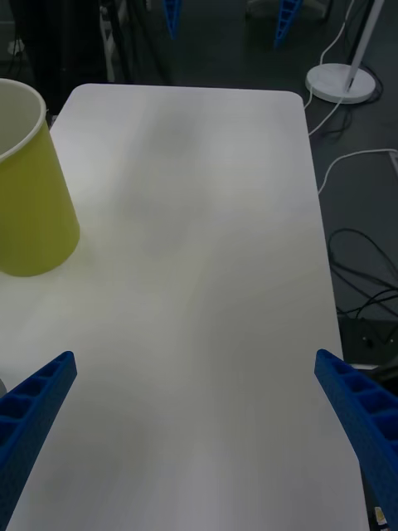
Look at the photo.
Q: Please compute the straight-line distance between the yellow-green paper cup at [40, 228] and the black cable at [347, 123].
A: 2205 mm
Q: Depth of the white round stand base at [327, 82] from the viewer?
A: 2254 mm
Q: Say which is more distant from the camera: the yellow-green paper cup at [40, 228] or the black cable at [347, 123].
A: the black cable
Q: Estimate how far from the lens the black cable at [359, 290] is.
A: 1410 mm
